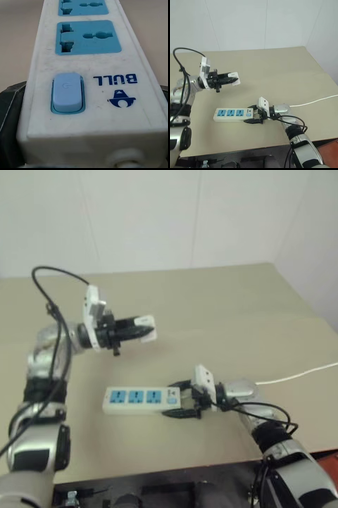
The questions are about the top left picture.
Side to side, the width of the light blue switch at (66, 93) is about 12 mm.
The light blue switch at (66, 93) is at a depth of 71 mm.
